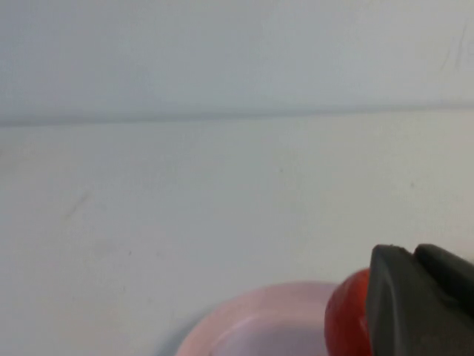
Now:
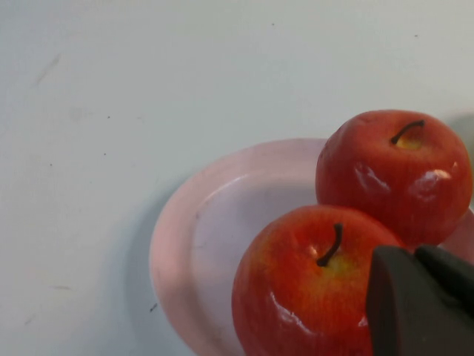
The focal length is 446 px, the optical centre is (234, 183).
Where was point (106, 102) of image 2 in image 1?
[129, 237]
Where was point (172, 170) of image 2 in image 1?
[188, 306]
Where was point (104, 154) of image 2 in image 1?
[125, 288]
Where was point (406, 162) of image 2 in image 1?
hidden
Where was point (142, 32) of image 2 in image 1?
[165, 172]
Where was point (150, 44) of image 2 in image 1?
[172, 184]
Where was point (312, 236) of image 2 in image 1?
out of view
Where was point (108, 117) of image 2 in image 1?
[130, 252]
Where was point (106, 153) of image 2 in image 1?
[126, 287]
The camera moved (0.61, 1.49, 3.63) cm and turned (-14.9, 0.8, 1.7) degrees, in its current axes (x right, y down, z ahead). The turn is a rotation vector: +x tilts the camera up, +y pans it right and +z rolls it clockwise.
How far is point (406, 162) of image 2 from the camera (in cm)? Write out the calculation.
Match in image 1: hidden, so can't triangulate
Depth ≈ 21.5 cm
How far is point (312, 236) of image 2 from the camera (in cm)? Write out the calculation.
Match in image 1: out of view, so can't triangulate
Depth ≈ 18.8 cm
